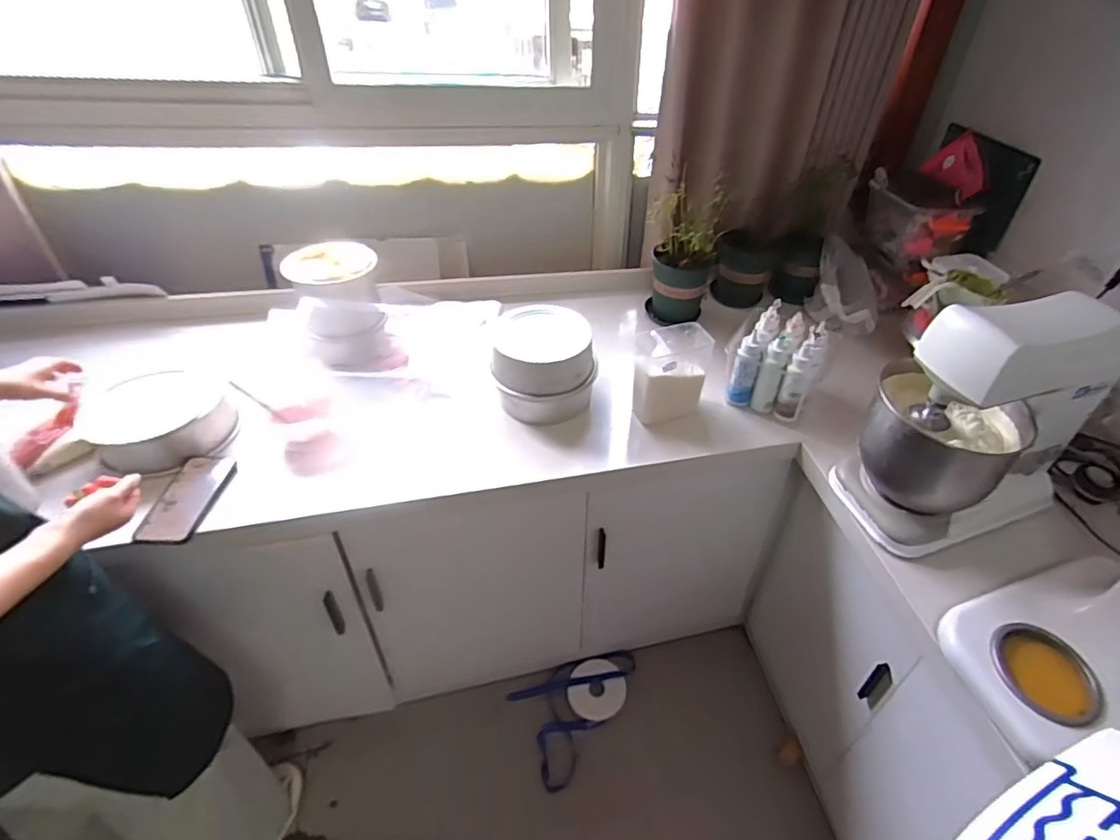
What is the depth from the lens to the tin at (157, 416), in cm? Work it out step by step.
Edge pixels: (85, 441), (226, 383)
Actual span across the line of sight ≈ 26.6 cm
Span in pixels = √((226 − 85)² + (441 − 383)²) = 152 px
Focal length ≈ 580 px
Distance = focal length × actual span / span in pixels = 580 × 26.6 / 152 = 101.5 cm
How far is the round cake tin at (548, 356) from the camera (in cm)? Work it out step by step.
Edge pixels: (491, 351), (593, 352)
Actual span across the line of sight ≈ 20.0 cm
Span in pixels = √((593 − 491)² + (352 − 351)²) = 102 px
Distance = focal length × actual span / span in pixels = 580 × 20.0 / 102 = 113.7 cm
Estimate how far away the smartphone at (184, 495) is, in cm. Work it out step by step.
Edge pixels: (220, 457), (155, 544)
Actual span across the line of sight ≈ 17.5 cm
Span in pixels = √((220 − 155)² + (544 − 457)²) = 109 px
Distance = focal length × actual span / span in pixels = 580 × 17.5 / 109 = 93.1 cm
